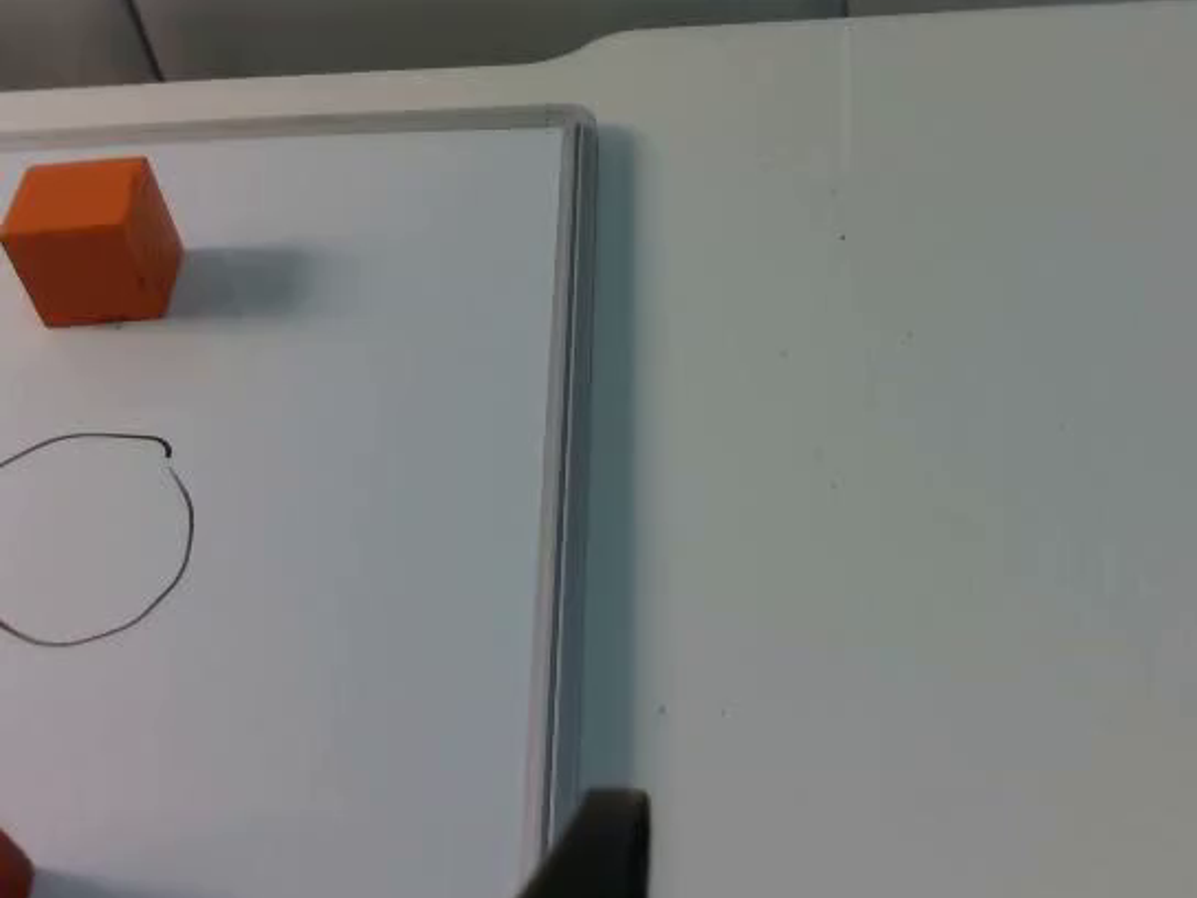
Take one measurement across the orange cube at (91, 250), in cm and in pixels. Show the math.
Actual size: about 6.6 cm
Endpoints: (84, 161), (97, 321)
Size in pixels = sqrt((97 - 84)^2 + (321 - 161)^2) = 161 px
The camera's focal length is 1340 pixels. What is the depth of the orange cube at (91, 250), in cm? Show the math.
Depth = focal length * actual size / size in pixels = 1340 * 6.6 / 161 = 54.9 cm
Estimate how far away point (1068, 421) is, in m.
0.52
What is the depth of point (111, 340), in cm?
57.3
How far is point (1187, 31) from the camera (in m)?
0.70
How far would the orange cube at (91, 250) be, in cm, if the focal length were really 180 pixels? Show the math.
Depth = focal length * actual size / size in pixels = 180 * 6.6 / 161 = 7.4 cm
